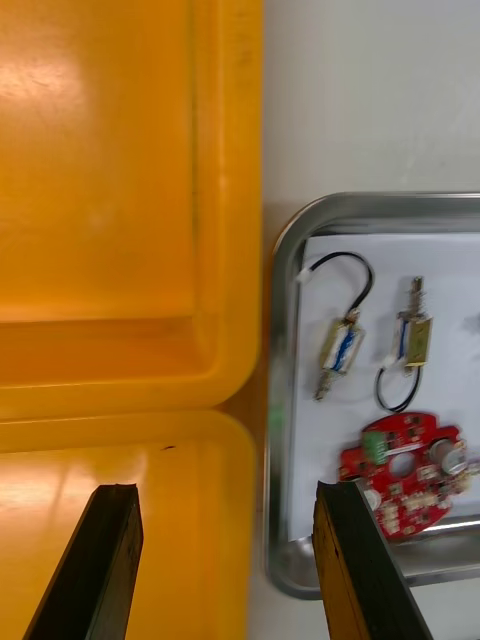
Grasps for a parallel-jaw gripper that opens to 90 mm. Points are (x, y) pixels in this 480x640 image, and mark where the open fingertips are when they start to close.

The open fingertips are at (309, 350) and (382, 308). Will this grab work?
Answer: No

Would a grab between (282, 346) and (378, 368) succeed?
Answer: No

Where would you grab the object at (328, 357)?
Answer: [[304, 347], [359, 365]]

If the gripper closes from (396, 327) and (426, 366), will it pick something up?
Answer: No

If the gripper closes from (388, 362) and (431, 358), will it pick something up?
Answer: Yes

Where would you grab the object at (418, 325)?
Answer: [[388, 337], [439, 339]]

